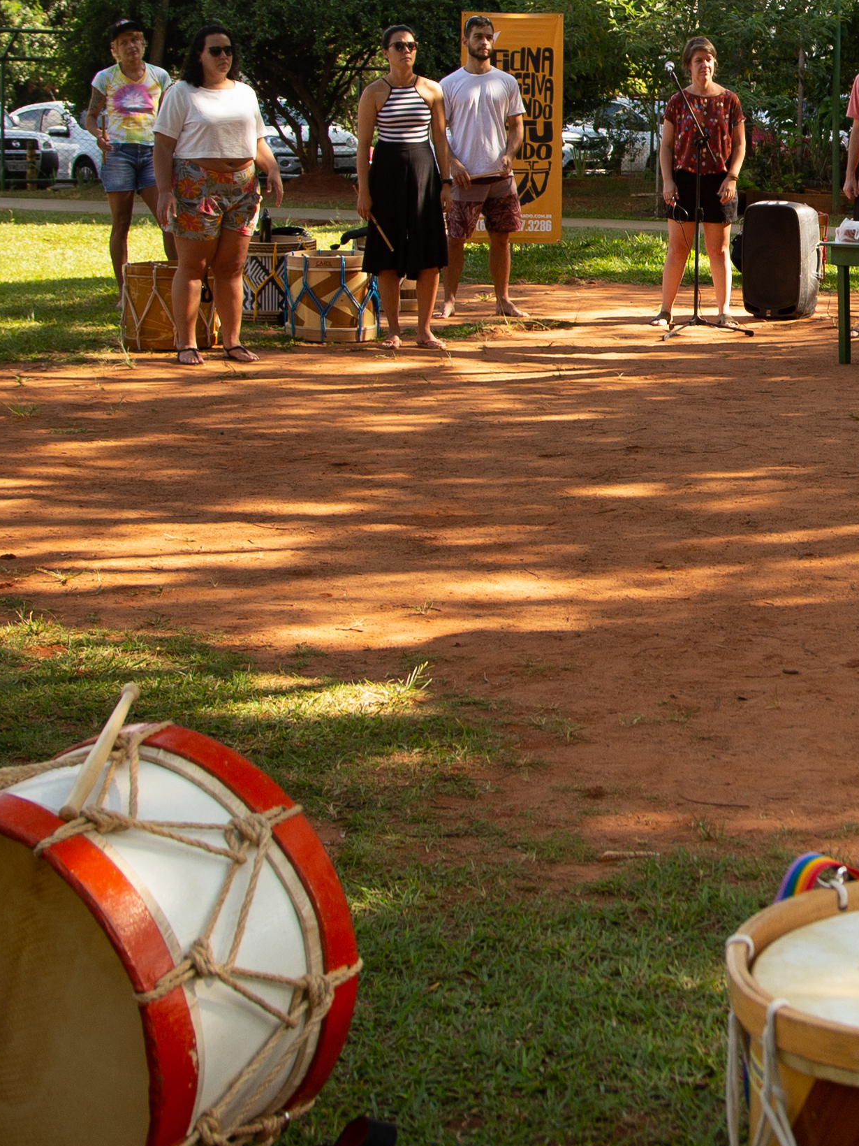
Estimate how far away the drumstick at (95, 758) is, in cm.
297.5
